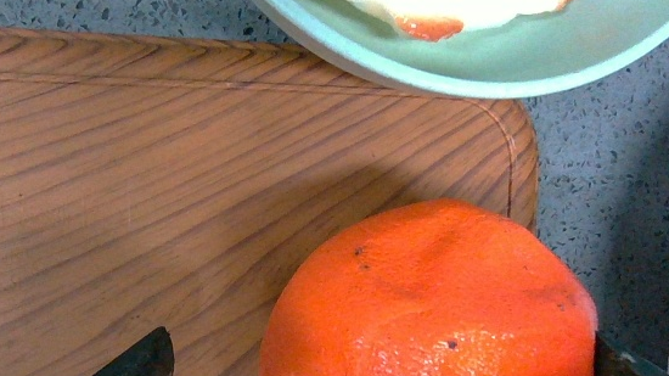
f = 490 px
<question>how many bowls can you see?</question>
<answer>there's one bowl, partly in view.</answer>
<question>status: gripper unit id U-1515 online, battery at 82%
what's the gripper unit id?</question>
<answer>U-1515</answer>
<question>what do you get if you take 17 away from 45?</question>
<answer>45 minus 17 is 28.</answer>
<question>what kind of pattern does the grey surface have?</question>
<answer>small dark and light speckles</answer>
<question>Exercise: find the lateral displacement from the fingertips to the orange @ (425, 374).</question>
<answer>right 7 mm</answer>
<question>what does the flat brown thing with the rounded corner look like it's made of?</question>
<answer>wood, or something wood-look</answer>
